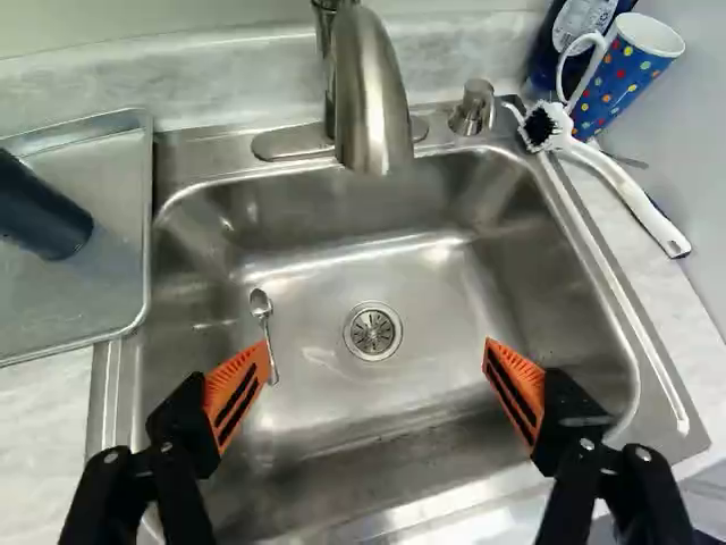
**Question:** If I'm looking through this camera, how far away is the bottle seen at column 573, row 34? Tell me briefly.
**Answer:** Around 362 millimeters.

**Question:** Estimate the distance from the camera to the spoon seen at column 267, row 330. Tell me briefly.
**Answer:** It's 515 millimeters away.

**Question:** What's the z-distance of the blue dotted mug seen at column 622, row 74 from the camera? Tell me briefly.
**Answer:** Around 330 millimeters.

**Question:** What depth would a depth sensor at the camera report for the white brush seen at column 618, row 182? Tell me briefly.
**Answer:** Somewhere near 392 millimeters.

**Question:** Work out which of the sink basin seen at column 340, row 288 and the spot at pixel column 321, row 514 is closer to the camera. Tell me briefly.
**Answer:** Pretty sure it's the spot at pixel column 321, row 514.

**Question:** What's the length of the vector from the spot at pixel column 321, row 514 to the tray seen at column 106, row 267? Tell me briefly.
**Answer:** approx 364 millimeters

**Question:** Please tell me the depth of the faucet seen at column 371, row 103 as seen from the camera. Tell me briefly.
**Answer:** Approximately 160 millimeters.

**Question:** How far back from the lens is the tray seen at column 106, row 267? Tell me briefly.
**Answer:** The depth is 312 millimeters.

